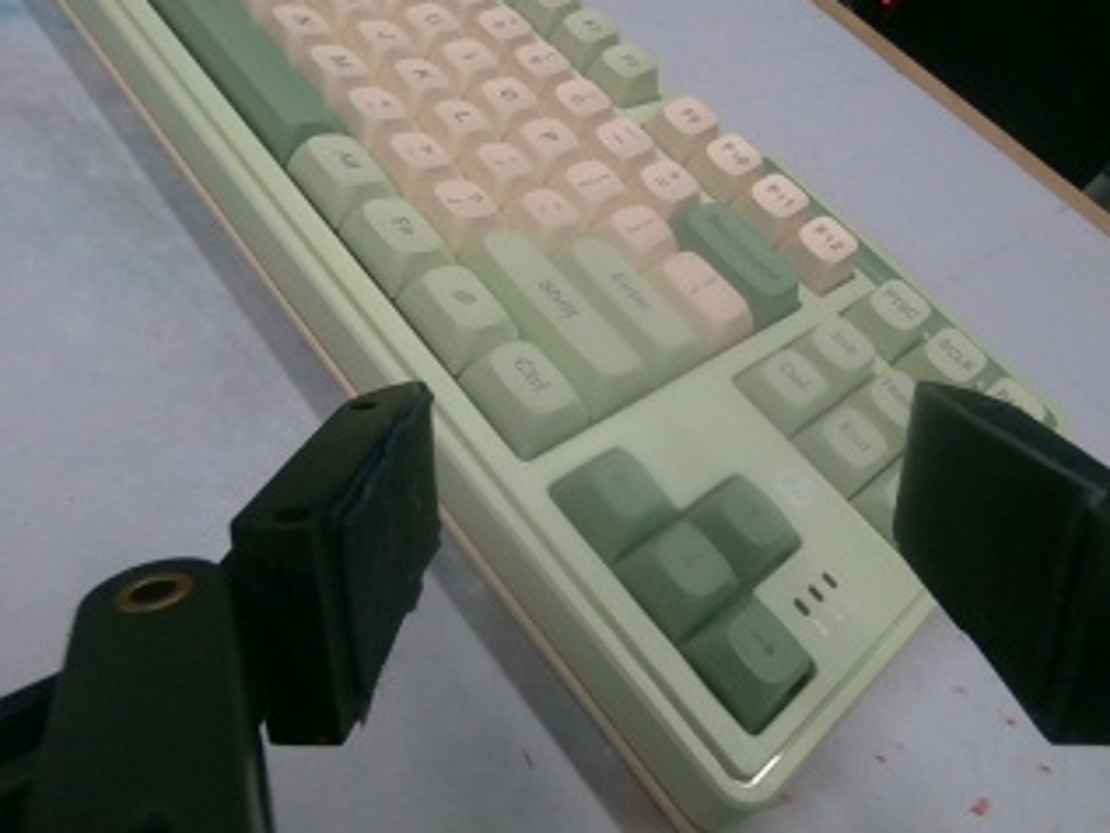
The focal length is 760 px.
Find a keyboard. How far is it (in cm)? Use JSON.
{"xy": [533, 246], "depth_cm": 17.7}
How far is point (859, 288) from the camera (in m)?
0.22
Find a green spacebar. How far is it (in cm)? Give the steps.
Location: (246, 64)
Endpoints: (218, 82), (268, 43)
Size in pixels = √((268 - 218)² + (82 - 43)²) = 63 px
Actual size ≈ 1.6 cm
Distance from the camera = focal length · actual size / size in pixels = 760 · 1.6 / 63 = 19.3 cm
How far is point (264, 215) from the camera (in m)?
0.17
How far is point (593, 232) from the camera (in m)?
0.19
